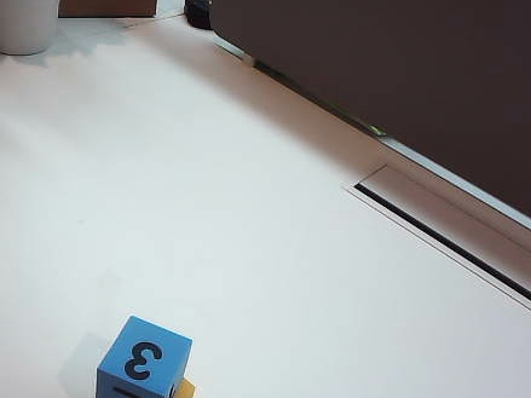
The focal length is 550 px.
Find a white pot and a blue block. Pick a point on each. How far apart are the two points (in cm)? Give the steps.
White pot: at (17, 0), depth ≈ 76.9 cm
Blue block: at (142, 369), depth ≈ 37.1 cm
Gap in the image plane ≈ 47.7 cm
Depth gap = 76.9 - 37.1 = 39.8 cm
Total distance = √(gap in the image plane² + depth gap²) = √(47.7² + 39.8²) = 62.1 cm
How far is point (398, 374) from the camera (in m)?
0.532
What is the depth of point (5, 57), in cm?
82.8
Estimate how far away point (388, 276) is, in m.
0.631
